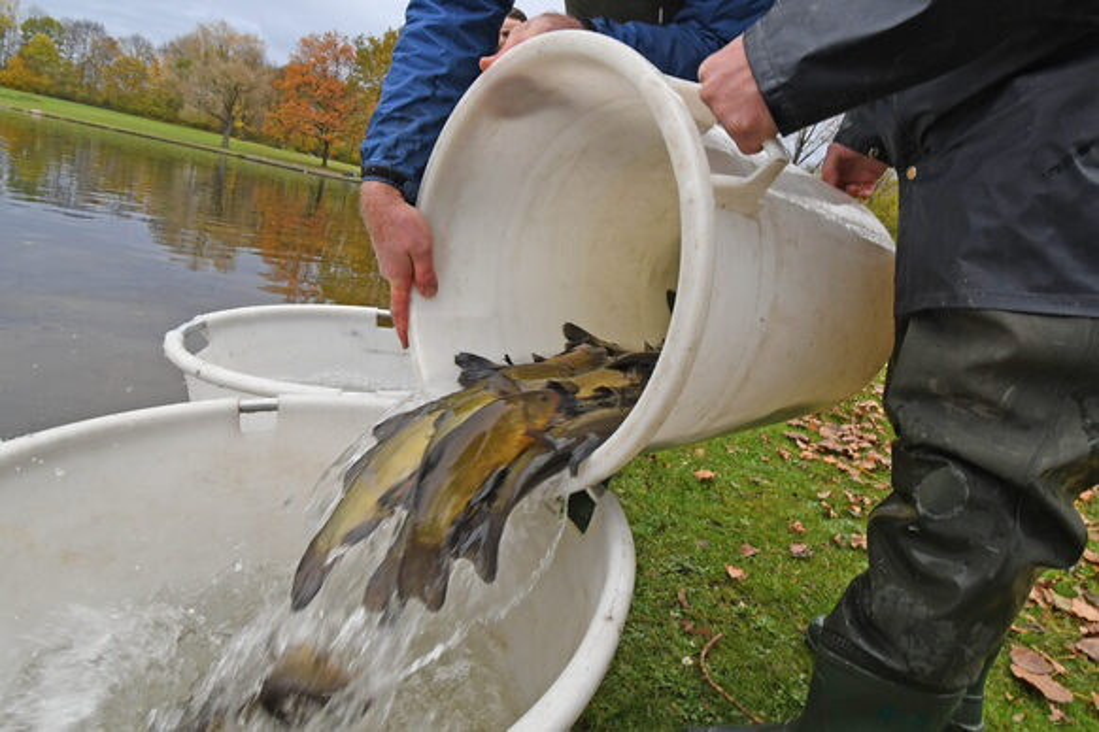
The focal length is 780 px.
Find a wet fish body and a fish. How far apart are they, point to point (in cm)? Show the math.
Wet fish body: at (456, 493), depth ~ 78.5 cm
Fish: at (386, 480), depth ~ 83.3 cm
Difference in the image plane ~ 8.1 cm
Depth difference = 83.3 - 78.5 = 4.8 cm
Straight-line distance = sqrt(difference in the image plane**2 + depth difference**2) = sqrt(8.1**2 + 4.8**2) = 9.4 cm
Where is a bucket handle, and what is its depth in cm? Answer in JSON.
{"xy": [733, 183], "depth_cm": 74.9}
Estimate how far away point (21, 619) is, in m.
0.911
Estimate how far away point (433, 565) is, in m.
0.764
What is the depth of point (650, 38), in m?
1.197
